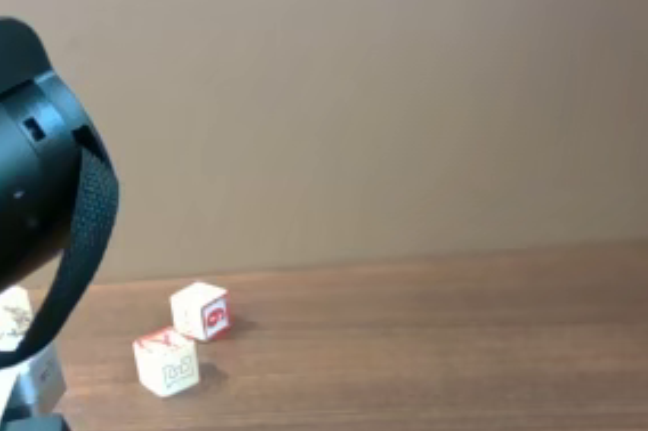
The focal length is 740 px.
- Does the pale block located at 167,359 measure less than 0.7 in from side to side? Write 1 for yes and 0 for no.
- 0
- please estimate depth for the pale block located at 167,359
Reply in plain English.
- That's 18.3 in.
